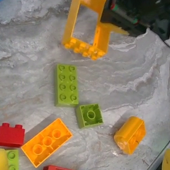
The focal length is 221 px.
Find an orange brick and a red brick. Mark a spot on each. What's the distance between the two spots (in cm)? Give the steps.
Orange brick: at (46, 142), depth ≈ 28.8 cm
Red brick: at (10, 136), depth ≈ 26.3 cm
Offset in the image plane ≈ 4.2 cm
Depth offset = 28.8 - 26.3 = 2.5 cm
Distance = √(offset in the image plane² + depth offset²) = √(4.2² + 2.5²) = 4.9 cm
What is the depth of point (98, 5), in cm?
35.0
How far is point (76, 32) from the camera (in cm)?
40.5
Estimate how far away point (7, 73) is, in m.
0.325
